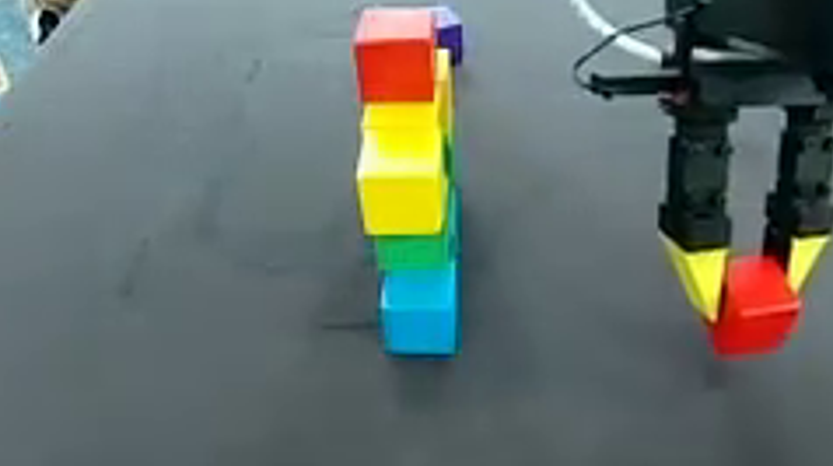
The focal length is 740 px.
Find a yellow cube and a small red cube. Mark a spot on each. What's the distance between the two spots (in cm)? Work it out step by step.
Yellow cube: at (400, 162), depth ≈ 27.7 cm
Small red cube: at (400, 47), depth ≈ 28.0 cm
Offset in the image plane ≈ 4.8 cm
Depth offset = 28.0 - 27.7 = 0.3 cm
Straight-line distance = √(offset in the image plane² + depth offset²) = √(4.8² + 0.3²) = 4.8 cm
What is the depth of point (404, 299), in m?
0.308
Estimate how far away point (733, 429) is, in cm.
30.1
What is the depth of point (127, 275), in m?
0.361
